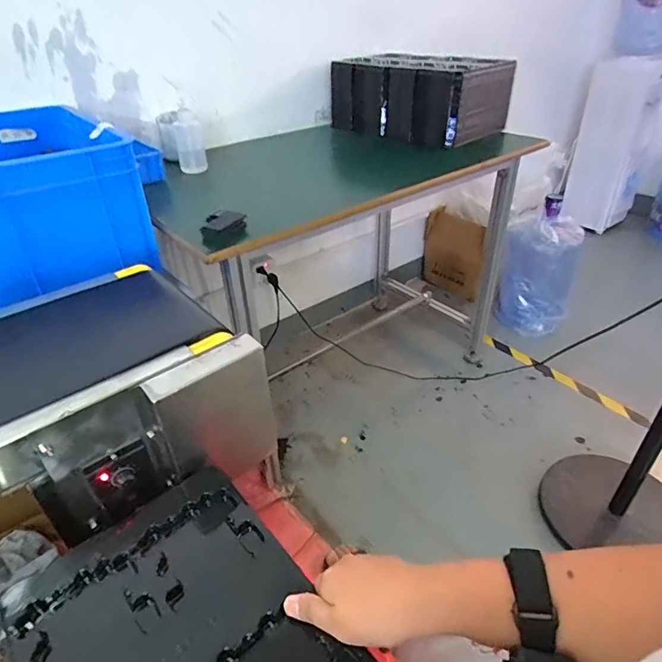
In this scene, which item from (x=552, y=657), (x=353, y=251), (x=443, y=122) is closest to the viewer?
(x=552, y=657)

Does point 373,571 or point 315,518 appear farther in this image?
point 315,518

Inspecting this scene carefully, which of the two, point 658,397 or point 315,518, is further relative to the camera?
point 658,397

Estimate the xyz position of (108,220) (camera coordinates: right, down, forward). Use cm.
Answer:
(-35.4, -17.5, 74.6)

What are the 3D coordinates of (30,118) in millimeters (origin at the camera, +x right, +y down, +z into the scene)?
(-643, -454, 1004)

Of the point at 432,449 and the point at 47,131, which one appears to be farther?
the point at 432,449

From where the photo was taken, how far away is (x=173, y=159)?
46.04 inches

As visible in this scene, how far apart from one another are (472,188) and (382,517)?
1249mm

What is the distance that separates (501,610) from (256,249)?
683mm

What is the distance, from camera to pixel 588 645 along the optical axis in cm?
30.1

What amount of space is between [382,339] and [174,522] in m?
1.39

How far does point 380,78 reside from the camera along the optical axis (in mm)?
1208

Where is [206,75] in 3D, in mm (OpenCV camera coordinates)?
(-369, -758, 1390)

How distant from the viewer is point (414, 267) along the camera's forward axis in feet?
7.22

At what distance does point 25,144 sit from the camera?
99.1 cm

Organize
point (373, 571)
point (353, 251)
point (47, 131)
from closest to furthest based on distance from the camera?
point (373, 571) → point (47, 131) → point (353, 251)

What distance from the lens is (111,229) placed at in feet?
2.48

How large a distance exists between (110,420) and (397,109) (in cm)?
109.8

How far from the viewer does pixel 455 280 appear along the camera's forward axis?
2.13m

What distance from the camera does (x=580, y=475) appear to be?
1.27m

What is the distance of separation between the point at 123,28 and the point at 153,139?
0.45 metres

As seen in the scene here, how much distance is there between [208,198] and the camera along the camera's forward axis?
1.25 metres

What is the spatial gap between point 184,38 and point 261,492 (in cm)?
129.3
